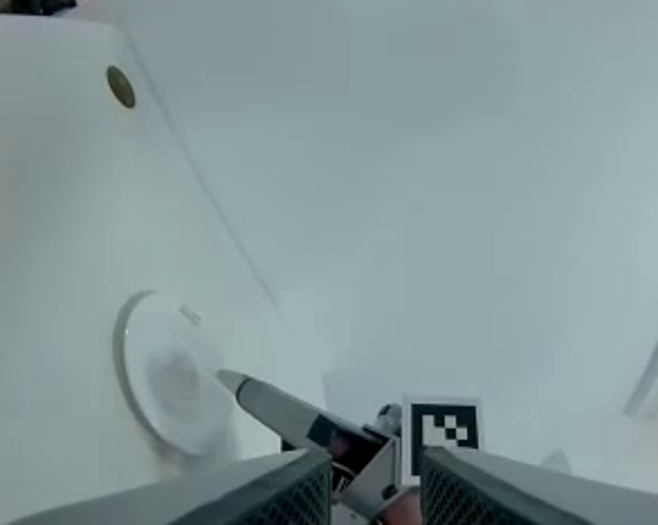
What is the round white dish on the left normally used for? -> Serving or holding food
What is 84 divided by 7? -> 12
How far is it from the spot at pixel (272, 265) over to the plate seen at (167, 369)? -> 39.8 centimetres
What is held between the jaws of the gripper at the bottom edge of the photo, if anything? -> Nothing clearly visible
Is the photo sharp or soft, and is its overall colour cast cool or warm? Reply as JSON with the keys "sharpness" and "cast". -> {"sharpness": "soft", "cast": "cool"}
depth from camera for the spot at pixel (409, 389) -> 99.7 centimetres
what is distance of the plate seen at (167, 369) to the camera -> 32.8 centimetres
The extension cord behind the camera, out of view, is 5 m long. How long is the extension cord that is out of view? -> 5 m
